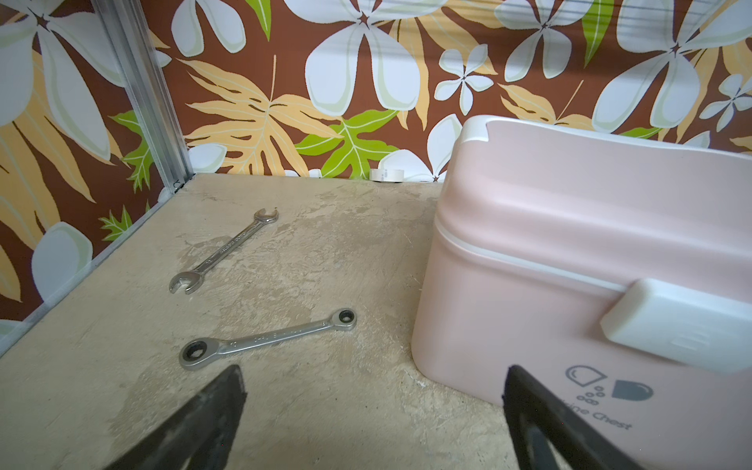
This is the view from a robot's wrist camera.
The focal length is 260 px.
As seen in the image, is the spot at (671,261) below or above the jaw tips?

above

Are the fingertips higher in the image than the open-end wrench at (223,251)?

no

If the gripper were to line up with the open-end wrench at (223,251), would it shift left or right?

left

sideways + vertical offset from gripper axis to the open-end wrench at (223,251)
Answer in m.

left 0.172, then down 0.066

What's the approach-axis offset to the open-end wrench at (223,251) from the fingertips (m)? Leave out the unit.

0.196

